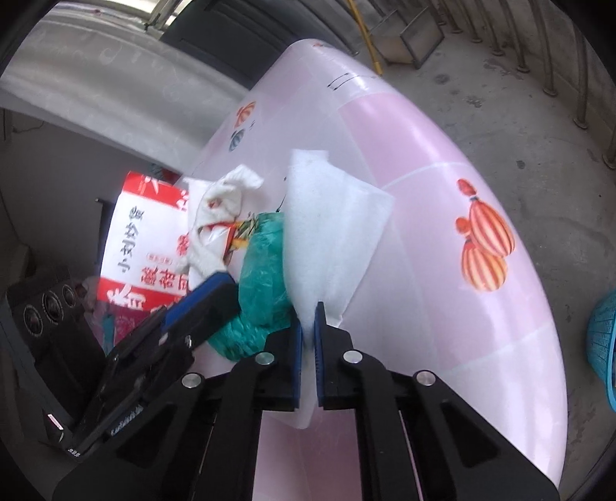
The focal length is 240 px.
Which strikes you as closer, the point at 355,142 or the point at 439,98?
the point at 355,142

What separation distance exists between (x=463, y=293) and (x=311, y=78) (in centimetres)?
28.1

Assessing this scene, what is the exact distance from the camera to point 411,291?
10.1cm

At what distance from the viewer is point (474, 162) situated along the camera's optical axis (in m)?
0.50

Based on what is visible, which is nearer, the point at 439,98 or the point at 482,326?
the point at 482,326

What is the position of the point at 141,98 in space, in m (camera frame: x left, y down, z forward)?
(0.546, -0.513, 0.513)

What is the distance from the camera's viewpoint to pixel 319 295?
11.0 centimetres

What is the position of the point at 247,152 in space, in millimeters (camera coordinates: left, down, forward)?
(76, -132, 283)

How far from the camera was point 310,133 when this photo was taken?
193mm

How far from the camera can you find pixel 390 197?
0.393 feet

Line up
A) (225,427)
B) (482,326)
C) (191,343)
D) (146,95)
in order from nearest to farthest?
1. (225,427)
2. (482,326)
3. (191,343)
4. (146,95)

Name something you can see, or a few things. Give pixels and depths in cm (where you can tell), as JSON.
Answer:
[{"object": "round blue plastic basket", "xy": [603, 331]}, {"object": "flat white foam sheet", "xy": [330, 227], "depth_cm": 11.2}, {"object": "pink balloon-patterned worktop", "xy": [442, 192], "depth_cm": 10.2}]

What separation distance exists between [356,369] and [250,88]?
3.005 ft

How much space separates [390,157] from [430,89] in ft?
2.83

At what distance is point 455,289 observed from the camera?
0.283 ft

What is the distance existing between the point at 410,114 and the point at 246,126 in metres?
0.27

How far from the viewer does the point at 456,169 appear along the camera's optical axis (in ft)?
0.34

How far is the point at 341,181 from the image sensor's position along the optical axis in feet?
0.38
